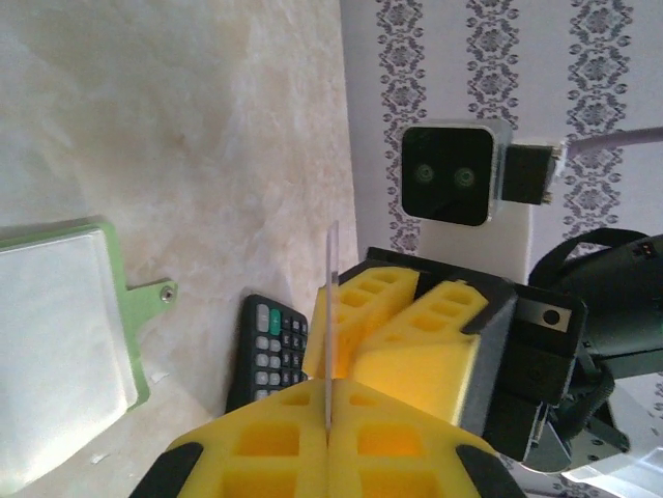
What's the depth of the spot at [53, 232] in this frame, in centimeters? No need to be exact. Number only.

19

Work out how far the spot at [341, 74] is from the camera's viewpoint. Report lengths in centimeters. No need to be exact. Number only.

59

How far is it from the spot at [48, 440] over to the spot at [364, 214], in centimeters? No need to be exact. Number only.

58

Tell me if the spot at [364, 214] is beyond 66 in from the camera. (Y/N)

N.

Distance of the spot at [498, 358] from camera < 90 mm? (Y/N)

N.

